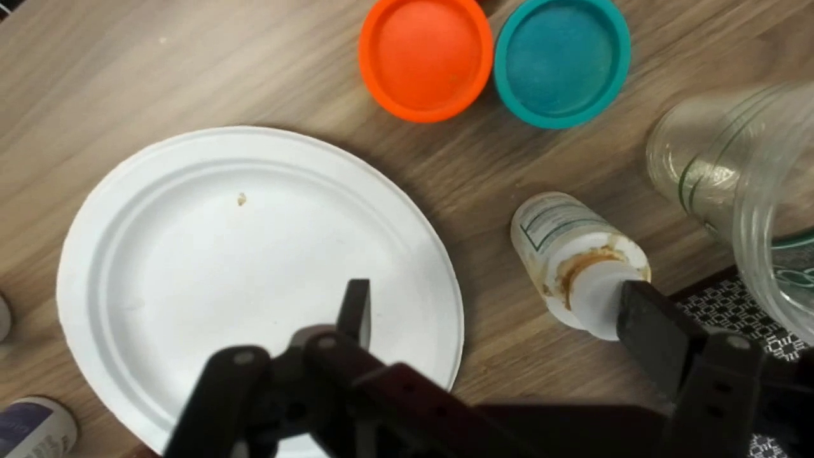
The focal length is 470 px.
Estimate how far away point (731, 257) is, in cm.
25.5
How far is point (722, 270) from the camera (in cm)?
25.8
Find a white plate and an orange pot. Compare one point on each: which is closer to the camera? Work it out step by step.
White plate: at (223, 266), depth ≈ 26.3 cm
Orange pot: at (425, 60), depth ≈ 17.9 cm
Compare the depths: 17.9 < 26.3
Closer to the camera: orange pot
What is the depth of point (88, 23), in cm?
22.7
